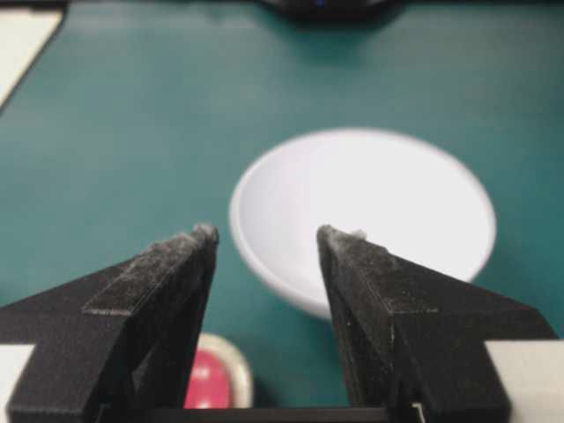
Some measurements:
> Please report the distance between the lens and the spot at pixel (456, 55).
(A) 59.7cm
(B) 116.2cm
A
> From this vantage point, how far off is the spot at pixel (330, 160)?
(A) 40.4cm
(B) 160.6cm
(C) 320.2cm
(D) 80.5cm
A
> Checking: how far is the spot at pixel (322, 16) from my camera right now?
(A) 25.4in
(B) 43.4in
A
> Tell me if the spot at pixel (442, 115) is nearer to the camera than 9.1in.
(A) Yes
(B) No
B
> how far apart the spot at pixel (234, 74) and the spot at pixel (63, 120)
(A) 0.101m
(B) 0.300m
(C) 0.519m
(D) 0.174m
D
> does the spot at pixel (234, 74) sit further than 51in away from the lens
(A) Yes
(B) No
B
